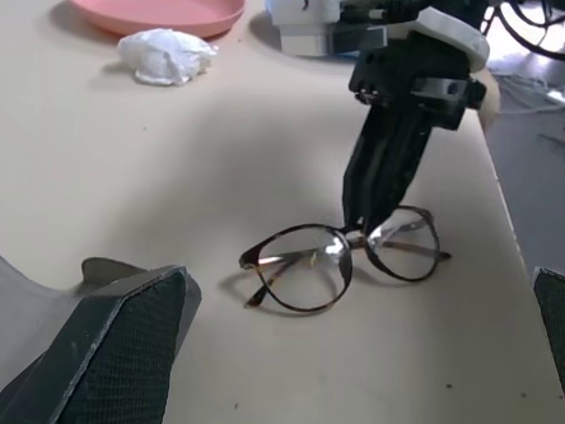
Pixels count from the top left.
For this image, is the camera closer to the point at (458, 70) or not, when compared with the point at (491, 182)? (Y/N)
Answer:
Y
For this image, is the camera closer to the point at (432, 265) or not, when compared with the point at (453, 51)? (Y/N)
Answer:
N
For this image, is the camera closer to the point at (94, 186) or not, when compared with the point at (379, 376)? (Y/N)
Answer:
N
